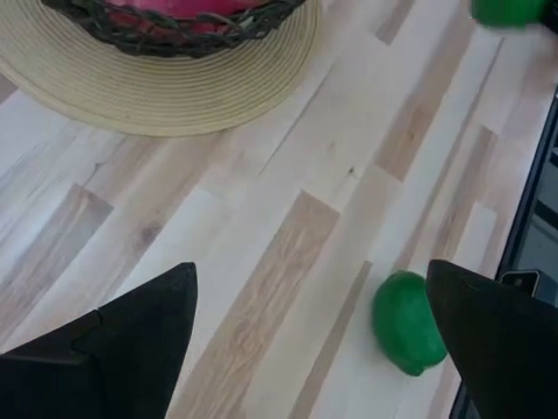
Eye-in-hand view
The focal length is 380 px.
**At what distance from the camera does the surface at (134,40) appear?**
Around 30.8 centimeters.

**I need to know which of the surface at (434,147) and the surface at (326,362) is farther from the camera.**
The surface at (434,147).

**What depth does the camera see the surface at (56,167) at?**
Around 32.1 centimeters.

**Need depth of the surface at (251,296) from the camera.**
Around 33.5 centimeters.

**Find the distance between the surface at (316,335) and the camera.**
Around 34.0 centimeters.

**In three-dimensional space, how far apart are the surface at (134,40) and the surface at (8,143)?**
Around 13.9 centimeters.

